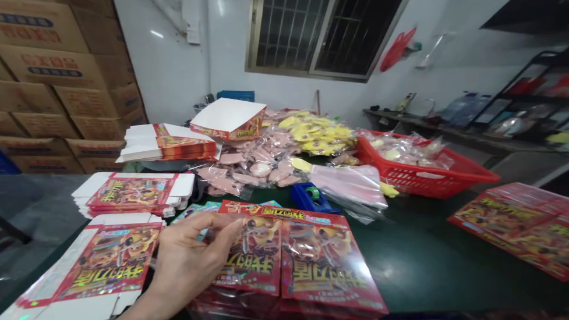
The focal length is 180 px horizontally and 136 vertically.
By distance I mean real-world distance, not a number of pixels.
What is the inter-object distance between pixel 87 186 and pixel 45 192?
1889mm

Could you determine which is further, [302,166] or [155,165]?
[302,166]

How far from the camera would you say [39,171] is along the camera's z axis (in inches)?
60.96

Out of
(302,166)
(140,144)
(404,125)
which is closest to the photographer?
(140,144)

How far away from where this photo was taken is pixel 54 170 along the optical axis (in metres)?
1.519

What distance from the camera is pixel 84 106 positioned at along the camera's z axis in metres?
1.122

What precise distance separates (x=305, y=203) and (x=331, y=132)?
0.592m

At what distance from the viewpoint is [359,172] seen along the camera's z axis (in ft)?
2.297

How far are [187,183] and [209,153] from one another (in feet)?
0.539

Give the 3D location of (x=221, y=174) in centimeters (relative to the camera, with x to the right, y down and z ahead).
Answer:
(-20.5, 6.1, 56.9)

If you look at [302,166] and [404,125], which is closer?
[302,166]

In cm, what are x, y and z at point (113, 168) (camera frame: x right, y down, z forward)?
(-156.6, 9.4, 146.2)

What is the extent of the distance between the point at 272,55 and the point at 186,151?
2209 millimetres

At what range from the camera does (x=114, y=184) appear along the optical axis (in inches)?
14.38

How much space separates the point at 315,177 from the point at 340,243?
41.5 centimetres

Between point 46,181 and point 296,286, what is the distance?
260.1 centimetres

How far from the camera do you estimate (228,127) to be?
57.1 cm

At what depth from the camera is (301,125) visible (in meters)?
0.943

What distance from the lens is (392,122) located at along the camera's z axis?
2462 mm

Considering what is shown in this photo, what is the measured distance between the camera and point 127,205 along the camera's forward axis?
12.89 inches

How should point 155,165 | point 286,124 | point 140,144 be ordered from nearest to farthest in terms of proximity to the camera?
point 140,144 < point 155,165 < point 286,124

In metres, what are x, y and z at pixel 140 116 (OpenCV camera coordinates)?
(-1.364, -0.559, 1.605)

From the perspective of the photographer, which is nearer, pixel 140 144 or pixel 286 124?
pixel 140 144
